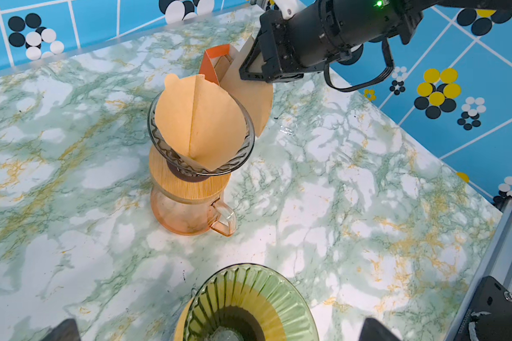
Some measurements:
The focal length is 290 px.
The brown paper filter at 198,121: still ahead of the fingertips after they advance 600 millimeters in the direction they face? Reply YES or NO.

NO

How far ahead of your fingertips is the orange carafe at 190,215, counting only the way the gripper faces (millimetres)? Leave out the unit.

243

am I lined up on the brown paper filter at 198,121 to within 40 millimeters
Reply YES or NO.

YES

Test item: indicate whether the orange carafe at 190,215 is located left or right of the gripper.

left

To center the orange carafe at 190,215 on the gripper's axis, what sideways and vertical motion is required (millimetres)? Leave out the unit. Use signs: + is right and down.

(-31, 128)

